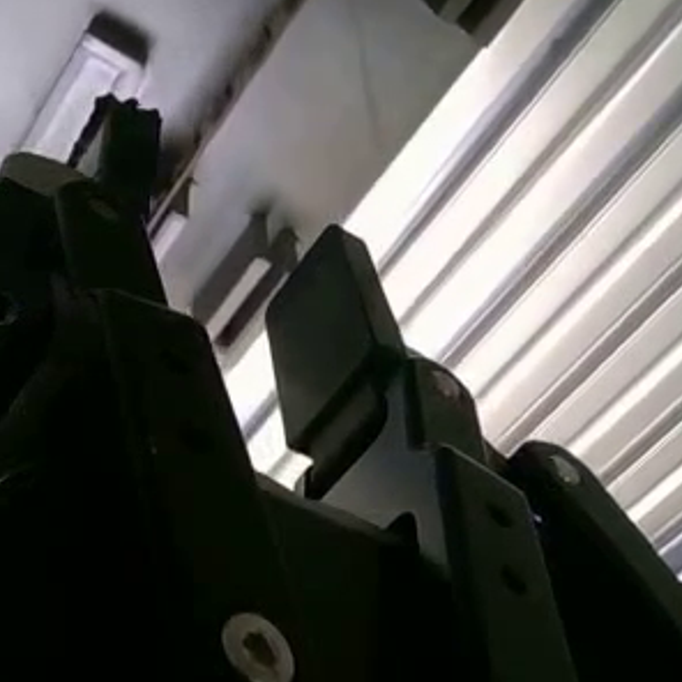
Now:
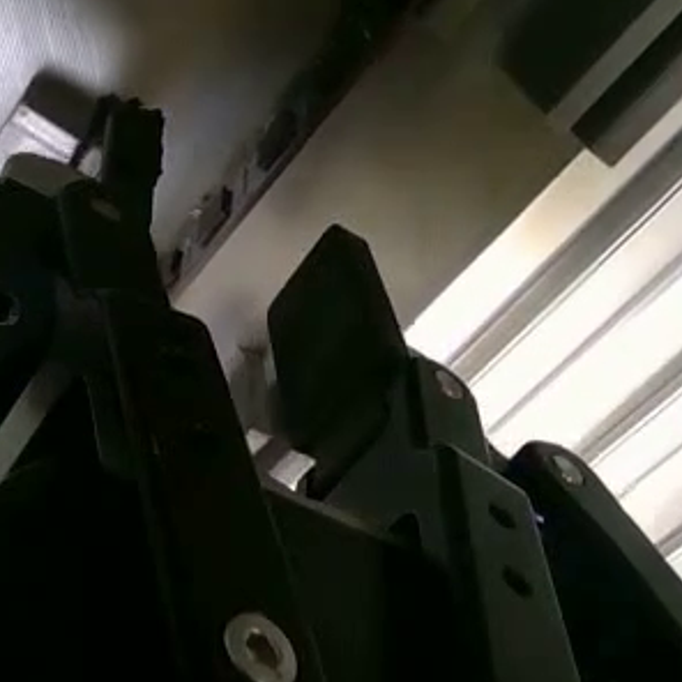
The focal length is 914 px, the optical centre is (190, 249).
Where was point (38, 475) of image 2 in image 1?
on the gripper
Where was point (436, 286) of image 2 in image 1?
[385, 160]
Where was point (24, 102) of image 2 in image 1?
[88, 32]
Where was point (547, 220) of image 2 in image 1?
[466, 96]
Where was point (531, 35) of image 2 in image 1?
out of view
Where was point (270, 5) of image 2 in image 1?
out of view
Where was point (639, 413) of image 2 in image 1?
[554, 251]
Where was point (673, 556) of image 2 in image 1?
[598, 370]
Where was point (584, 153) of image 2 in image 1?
[486, 49]
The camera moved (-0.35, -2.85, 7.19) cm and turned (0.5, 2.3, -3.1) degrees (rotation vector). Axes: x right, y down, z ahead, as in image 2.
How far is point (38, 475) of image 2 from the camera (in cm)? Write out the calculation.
In image 1: it moves with the camera, so can't triangulate
Estimated depth: about 8.1 cm
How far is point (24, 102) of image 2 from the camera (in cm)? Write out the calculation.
In image 1: (88, 32)
Lens distortion: small
Corrected for the turn = (88, 32) rotated by (-0.5, -2.3, 3.1) degrees = (63, 33)
Shift in y = 33 - 102 = -69 px
Pixels from centre = 33 - 249 = -216 px
Depth = (focal length * move down - pixels from centre * move ahead) / shift = (914 * (-2.85) - (-216) * 7.19) / (-69) = (-2604.9 - (-1553.04)) / (-69) = -1051.86 / (-69) = 15.2 cm
